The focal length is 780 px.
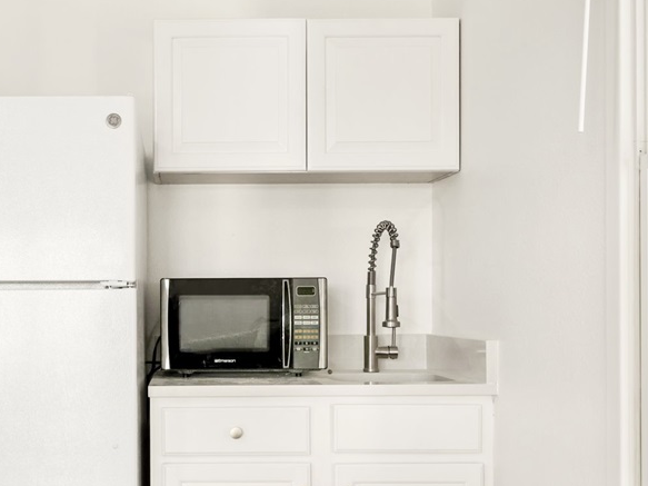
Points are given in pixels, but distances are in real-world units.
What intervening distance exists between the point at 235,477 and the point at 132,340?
484mm

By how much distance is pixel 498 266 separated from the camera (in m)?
2.20

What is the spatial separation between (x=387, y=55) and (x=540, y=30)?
1.99ft

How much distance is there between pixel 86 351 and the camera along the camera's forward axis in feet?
6.16

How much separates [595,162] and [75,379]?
4.17 ft

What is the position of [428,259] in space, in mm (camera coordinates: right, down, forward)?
(351, 62, 2807)

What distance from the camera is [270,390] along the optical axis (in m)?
2.11

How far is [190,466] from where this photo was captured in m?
2.05

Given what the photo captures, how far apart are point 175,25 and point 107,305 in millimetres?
940

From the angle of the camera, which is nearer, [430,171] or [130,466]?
[130,466]

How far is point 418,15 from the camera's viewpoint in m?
2.83

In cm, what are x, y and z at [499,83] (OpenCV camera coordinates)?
(45, -42, 220)

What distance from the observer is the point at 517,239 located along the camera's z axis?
2.08m

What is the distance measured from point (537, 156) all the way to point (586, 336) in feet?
1.53

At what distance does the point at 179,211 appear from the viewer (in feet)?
8.70

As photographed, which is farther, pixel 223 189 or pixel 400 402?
pixel 223 189

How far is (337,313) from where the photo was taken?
2.72 m

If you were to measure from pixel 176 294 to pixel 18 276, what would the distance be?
1.88 feet

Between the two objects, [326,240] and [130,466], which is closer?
[130,466]

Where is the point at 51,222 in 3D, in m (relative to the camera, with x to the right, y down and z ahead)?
(-0.68, -0.05, 1.88)

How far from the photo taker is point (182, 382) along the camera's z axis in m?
2.18
